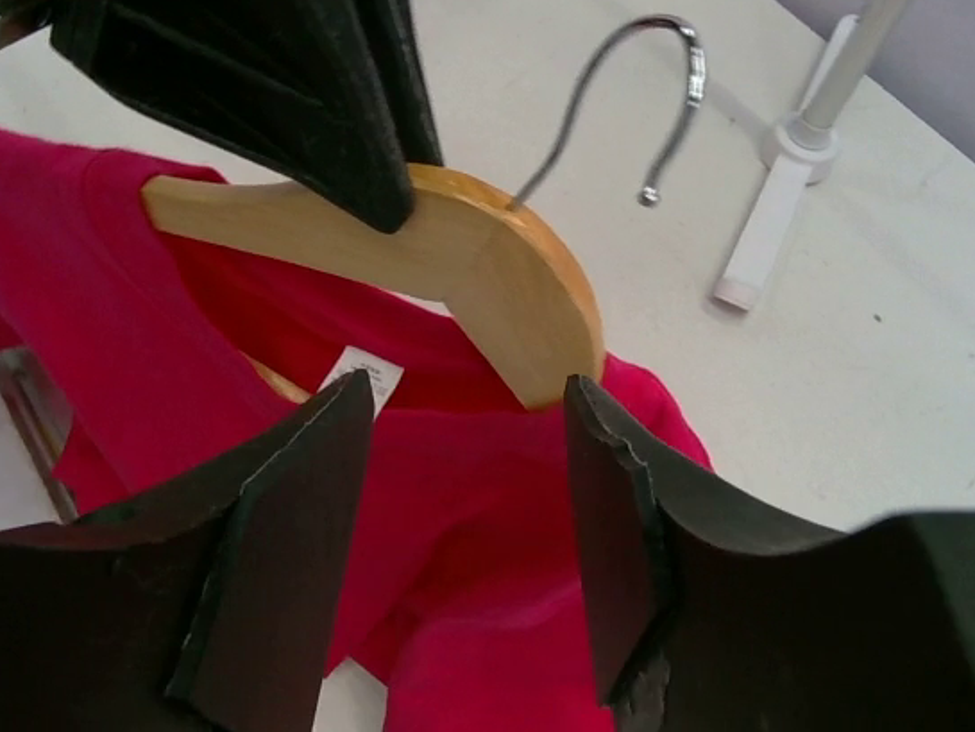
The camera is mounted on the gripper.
(1) Quick one: fingertip distance to the white label @ 385,374?
Solution: Around 116 millimetres.
(2) How far forward is the red cloth @ 43,256, measured from the fingertips along where the gripper points?
Solution: Around 99 millimetres.
(3) What side-to-side motion aligns the claw with the red cloth @ 43,256?
Solution: Left by 165 millimetres.
